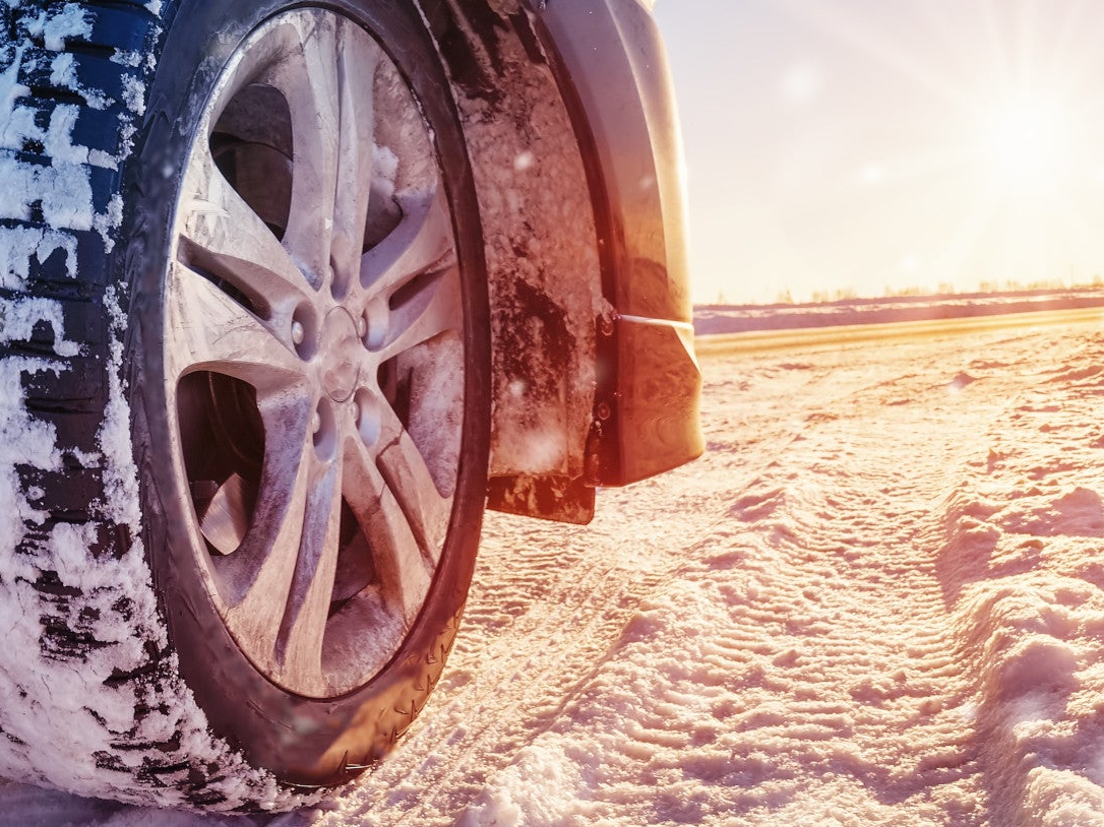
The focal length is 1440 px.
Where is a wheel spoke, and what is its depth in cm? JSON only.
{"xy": [353, 150], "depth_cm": 108.9}
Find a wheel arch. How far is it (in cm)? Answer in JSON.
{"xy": [454, 12], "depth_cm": 129.8}
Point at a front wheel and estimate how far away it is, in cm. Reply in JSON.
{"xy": [154, 352], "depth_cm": 84.9}
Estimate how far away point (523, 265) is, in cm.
138.0
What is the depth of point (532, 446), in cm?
137.9
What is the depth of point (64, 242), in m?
0.816
